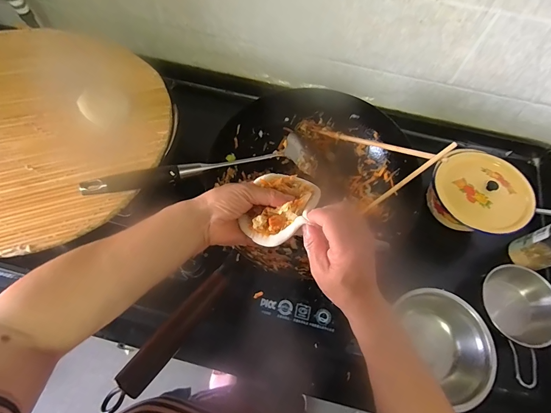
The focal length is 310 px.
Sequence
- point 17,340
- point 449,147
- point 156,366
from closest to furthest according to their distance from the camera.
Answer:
point 17,340, point 156,366, point 449,147

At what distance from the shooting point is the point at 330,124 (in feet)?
1.847

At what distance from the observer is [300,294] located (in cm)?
55.4

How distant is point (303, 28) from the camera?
0.577 m

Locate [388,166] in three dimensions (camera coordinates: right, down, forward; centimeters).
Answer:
(19.3, -6.8, 53.3)

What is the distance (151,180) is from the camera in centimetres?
41.9

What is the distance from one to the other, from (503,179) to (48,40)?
857 mm

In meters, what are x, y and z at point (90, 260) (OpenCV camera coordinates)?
(-0.169, 0.050, 0.290)

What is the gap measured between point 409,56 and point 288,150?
0.308 metres

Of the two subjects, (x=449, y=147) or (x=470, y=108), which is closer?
(x=449, y=147)

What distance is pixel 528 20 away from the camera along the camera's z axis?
0.478 metres

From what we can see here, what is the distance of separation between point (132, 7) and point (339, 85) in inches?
17.64

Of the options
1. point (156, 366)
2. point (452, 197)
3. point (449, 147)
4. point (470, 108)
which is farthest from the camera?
point (470, 108)

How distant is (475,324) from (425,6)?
0.514 m

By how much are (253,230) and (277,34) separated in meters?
0.434

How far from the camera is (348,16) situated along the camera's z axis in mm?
544

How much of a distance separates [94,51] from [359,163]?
1.694 feet

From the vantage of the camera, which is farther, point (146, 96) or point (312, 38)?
point (312, 38)

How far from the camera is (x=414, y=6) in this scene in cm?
50.5

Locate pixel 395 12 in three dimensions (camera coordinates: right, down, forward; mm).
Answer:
(200, -324, 520)

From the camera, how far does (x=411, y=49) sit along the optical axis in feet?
1.875

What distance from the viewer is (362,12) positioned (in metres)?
0.532

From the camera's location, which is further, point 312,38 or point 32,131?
point 312,38
